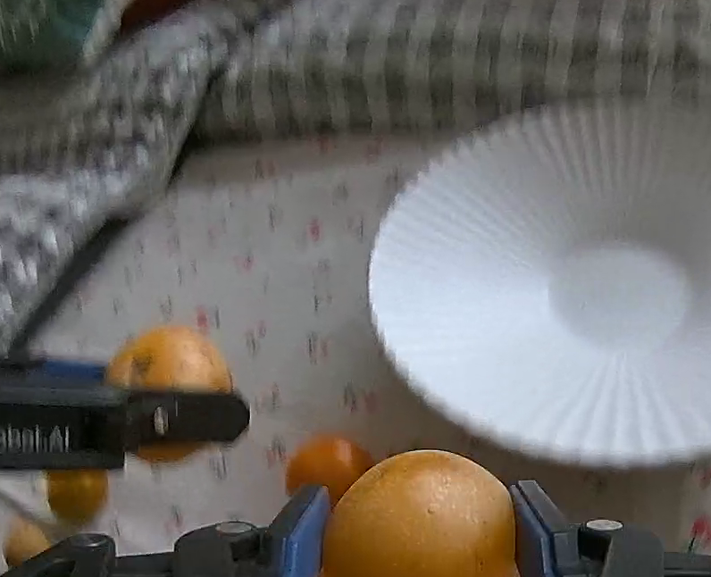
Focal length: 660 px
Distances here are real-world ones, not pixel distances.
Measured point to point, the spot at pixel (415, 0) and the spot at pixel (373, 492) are 39 cm apart.
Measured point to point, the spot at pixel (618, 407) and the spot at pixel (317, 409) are 14 cm apart.
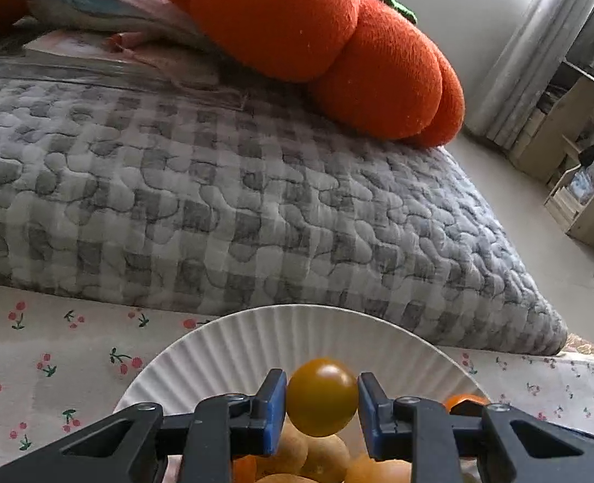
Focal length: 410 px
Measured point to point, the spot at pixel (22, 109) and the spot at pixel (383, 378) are 29 cm apart.
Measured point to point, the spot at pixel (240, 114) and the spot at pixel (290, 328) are 18 cm apart.
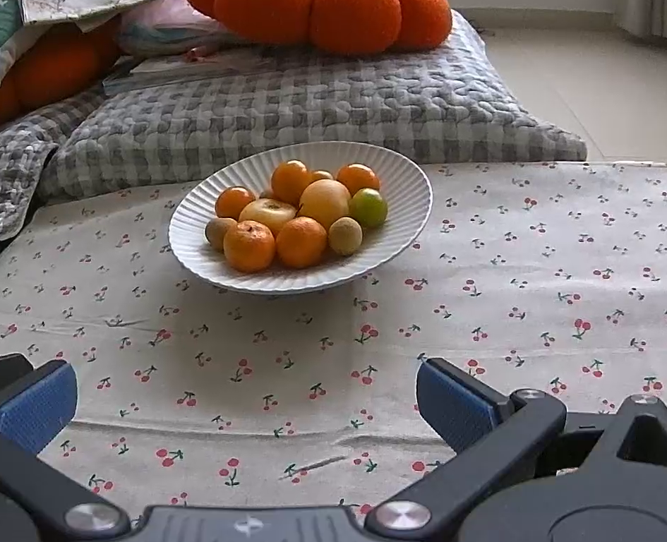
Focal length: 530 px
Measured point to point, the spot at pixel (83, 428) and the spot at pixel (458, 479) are 31 cm apart.
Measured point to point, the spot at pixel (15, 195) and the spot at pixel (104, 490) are 40 cm apart.
